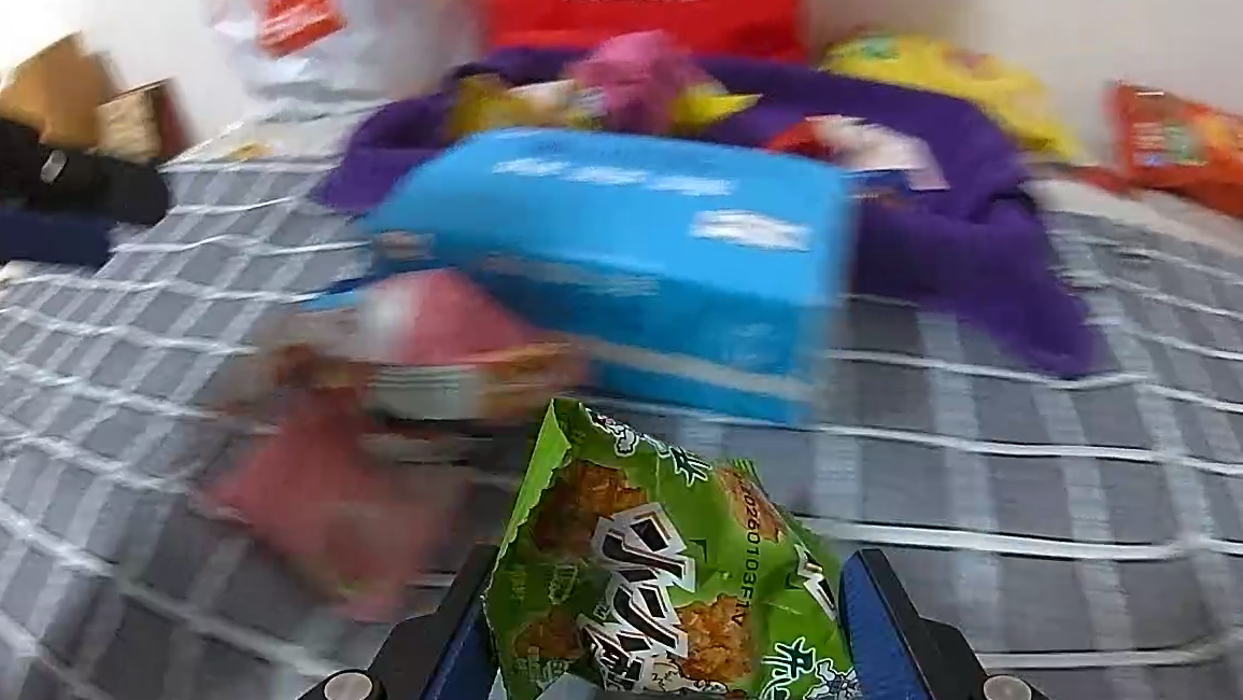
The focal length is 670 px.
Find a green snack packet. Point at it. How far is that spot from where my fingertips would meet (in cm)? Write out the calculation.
Where the fingertips would meet: at (684, 573), depth ≈ 12.9 cm
Green snack packet: at (666, 585), depth ≈ 10.9 cm
Forward = object depth - fingertip depth = 10.9 - 12.9 = -2.0 cm
Right of the fingertips ≈ -0.3 cm
Down from the fingertips ≈ -0.4 cm
Distance = sqrt(forward^2 + right^2 + down^2) = sqrt((-2.0)^2 + (-0.3)^2 + (-0.4)^2) = 2.1 cm
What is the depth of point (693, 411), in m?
0.22
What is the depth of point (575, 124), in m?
0.32
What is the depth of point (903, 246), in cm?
24.7
